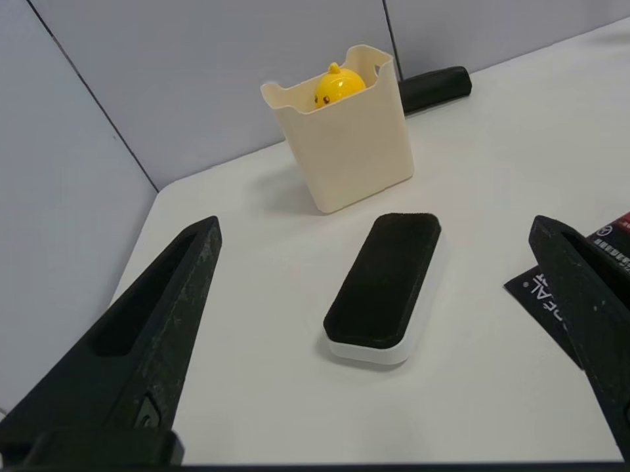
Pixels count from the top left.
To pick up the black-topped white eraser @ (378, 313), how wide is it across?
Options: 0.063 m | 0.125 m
0.063 m

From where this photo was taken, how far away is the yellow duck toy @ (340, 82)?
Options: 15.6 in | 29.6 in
15.6 in

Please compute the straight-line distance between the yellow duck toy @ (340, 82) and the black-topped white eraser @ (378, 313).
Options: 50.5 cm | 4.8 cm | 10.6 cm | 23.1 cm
23.1 cm

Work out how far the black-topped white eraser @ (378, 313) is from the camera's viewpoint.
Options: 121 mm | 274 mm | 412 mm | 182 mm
274 mm

